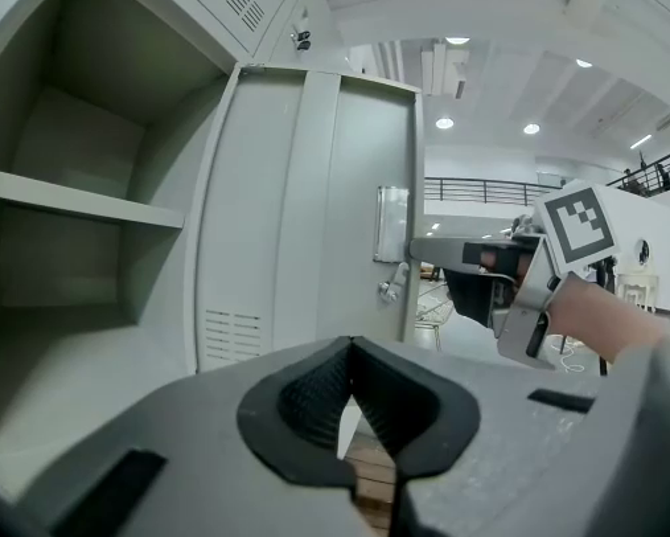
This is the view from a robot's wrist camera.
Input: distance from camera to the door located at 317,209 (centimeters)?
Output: 19.4 centimeters.
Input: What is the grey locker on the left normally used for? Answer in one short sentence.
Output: It is normally used for storing belongings.
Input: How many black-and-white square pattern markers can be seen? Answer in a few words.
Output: One marker
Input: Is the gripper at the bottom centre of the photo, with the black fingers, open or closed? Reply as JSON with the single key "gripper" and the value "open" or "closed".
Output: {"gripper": "closed"}
